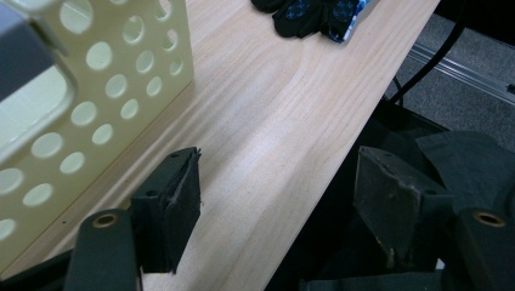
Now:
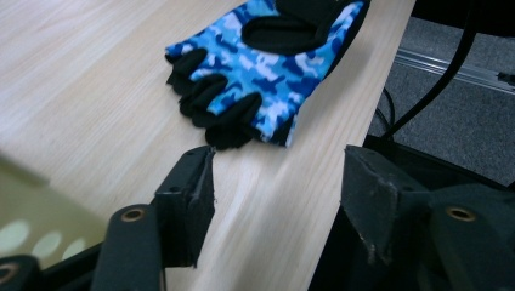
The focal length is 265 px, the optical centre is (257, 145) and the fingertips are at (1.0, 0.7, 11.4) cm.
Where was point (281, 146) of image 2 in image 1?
[339, 39]
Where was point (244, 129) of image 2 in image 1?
[310, 21]
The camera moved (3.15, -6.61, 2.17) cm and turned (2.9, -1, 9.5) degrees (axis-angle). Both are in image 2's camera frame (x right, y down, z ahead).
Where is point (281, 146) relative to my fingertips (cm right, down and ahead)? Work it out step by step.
In image 1: (339, 39)
Lens distortion: small
With the camera's turn undone = (339, 39) rotated by (-2.9, 1, -9.5) degrees = (325, 42)
Disparity in y = 42 - 146 = -104 px
Pixels from centre = 42 - 145 = -103 px
Depth = (focal length * move down - pixels from centre * move ahead) / disparity = (265 * (-6.61) - (-103) * 2.17) / (-104) = (-1751.65 - (-223.51)) / (-104) = -1528.14 / (-104) = 14.7 cm
Right of the camera = (x - centre x) * depth / focal length = (281 - 257) * 14.7 / 265 = 1.3 cm
Down from the camera = (y - centre y) * depth / focal length = (146 - 145) * 14.7 / 265 = 0.1 cm
Offset = (right, down, depth) - fingertips = (1.3, 0.1, 14.7) - (1.0, 0.7, 11.4) = (0.3, -0.6, 3.3) cm
Between the fingers? no
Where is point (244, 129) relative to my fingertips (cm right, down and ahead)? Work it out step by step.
In image 1: (310, 21)
Lens distortion: small
With the camera's turn undone = (310, 21) rotated by (-2.9, 1, -9.5) degrees = (294, 29)
Disparity in y = 29 - 129 = -100 px
Pixels from centre = 29 - 145 = -116 px
Depth = (focal length * move down - pixels from centre * move ahead) / disparity = (265 * (-6.61) - (-116) * 2.17) / (-100) = (-1751.65 - (-251.72)) / (-100) = -1499.93 / (-100) = 15.0 cm
Right of the camera = (x - centre x) * depth / focal length = (244 - 257) * 15.0 / 265 = -0.7 cm
Down from the camera = (y - centre y) * depth / focal length = (129 - 145) * 15.0 / 265 = -0.9 cm
Offset = (right, down, depth) - fingertips = (-0.7, -0.9, 15.0) - (1.0, 0.7, 11.4) = (-1.7, -1.6, 3.6) cm
Between the fingers? no
